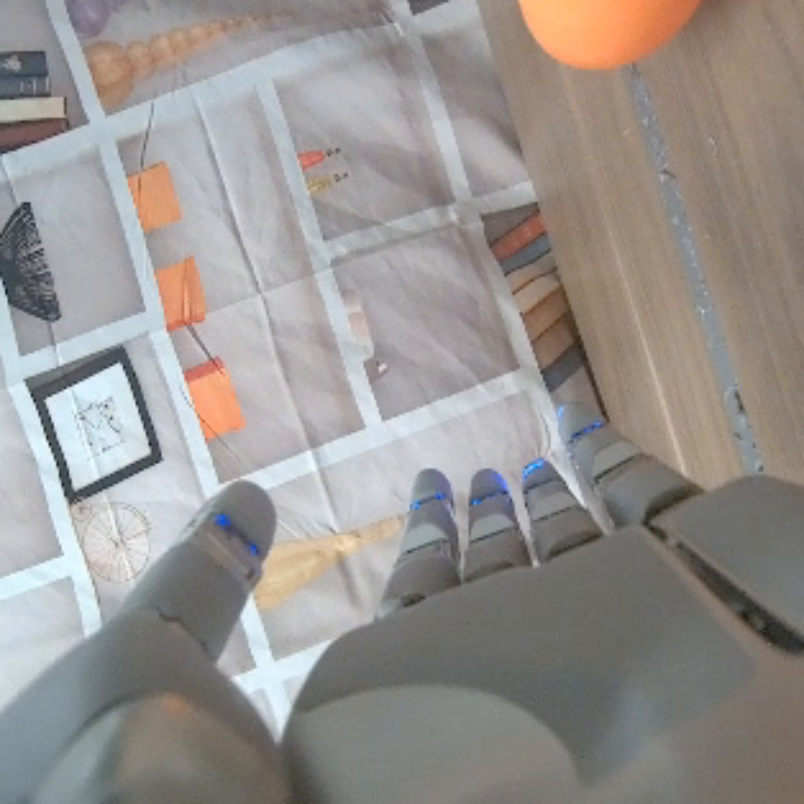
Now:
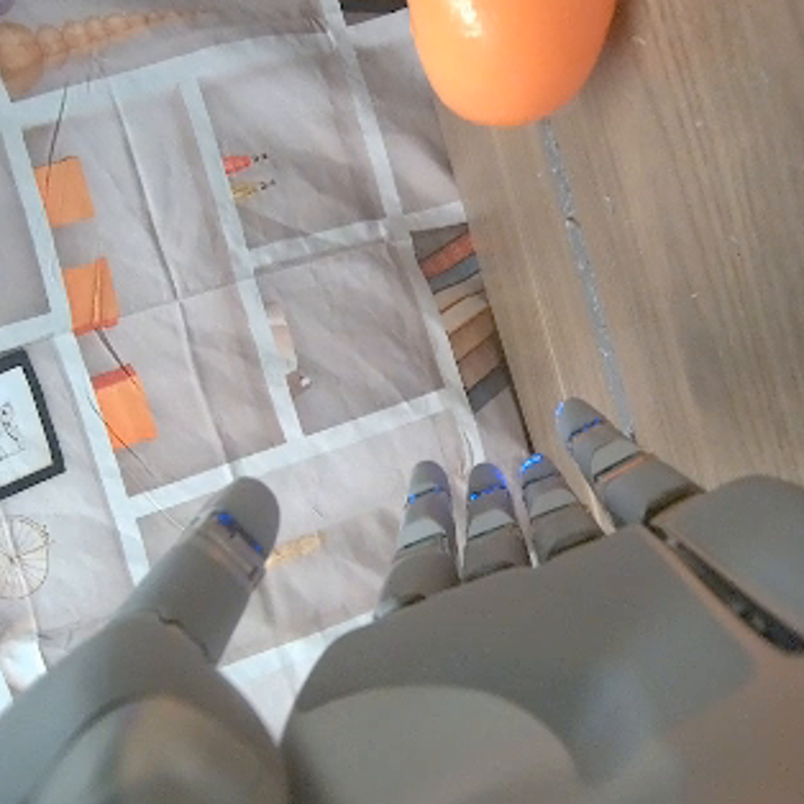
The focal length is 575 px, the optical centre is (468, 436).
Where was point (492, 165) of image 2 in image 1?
[569, 134]
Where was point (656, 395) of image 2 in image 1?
[768, 345]
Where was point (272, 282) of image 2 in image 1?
[348, 272]
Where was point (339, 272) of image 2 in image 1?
[412, 258]
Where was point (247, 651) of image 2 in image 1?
[333, 632]
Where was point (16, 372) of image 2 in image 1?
[116, 369]
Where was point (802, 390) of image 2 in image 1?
out of view
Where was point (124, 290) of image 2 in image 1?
[210, 287]
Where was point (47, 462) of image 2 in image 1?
[146, 452]
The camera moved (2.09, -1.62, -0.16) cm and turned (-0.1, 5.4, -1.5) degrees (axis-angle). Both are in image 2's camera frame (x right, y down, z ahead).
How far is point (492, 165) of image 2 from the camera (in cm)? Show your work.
In image 1: (569, 134)
Lens distortion: small, but non-square pixels can throw off triangulation
Estimated depth ≈ 41.1 cm
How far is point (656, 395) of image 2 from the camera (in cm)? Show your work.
In image 1: (768, 345)
Lens distortion: small
With the camera's turn undone = (768, 345) rotated by (0.1, -5.4, 1.5) degrees = (704, 355)
Disparity in x = 704 − 656 = 48 px
Pixels from centre = 704 − 468 = 236 px
Depth = (focal length × move right − pixels from centre × move ahead) / disparity = (575 × 2.09 − 236 × (-0.16)) / 48 = (1201.75 − (-37.76)) / 48 = 1239.51 / 48 = 25.8 cm
